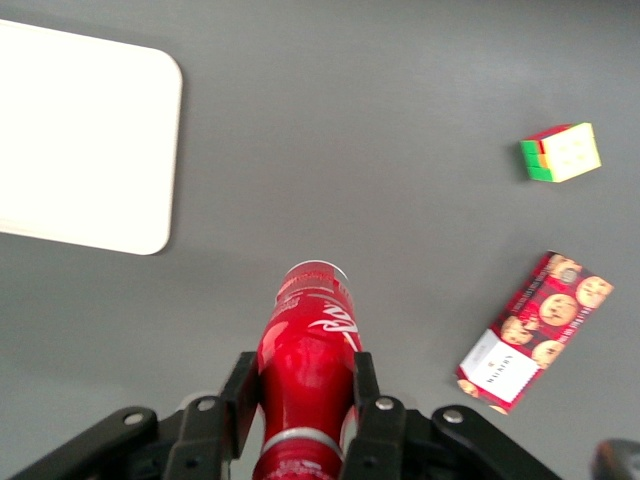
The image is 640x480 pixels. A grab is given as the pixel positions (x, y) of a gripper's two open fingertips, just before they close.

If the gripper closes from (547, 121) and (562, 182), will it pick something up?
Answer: Yes

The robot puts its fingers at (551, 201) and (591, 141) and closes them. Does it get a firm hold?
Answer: No

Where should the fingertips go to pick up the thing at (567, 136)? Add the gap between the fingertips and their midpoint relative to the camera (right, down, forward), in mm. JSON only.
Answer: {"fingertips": [[544, 120], [566, 183]], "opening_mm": 89, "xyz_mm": [299, -113, 495]}

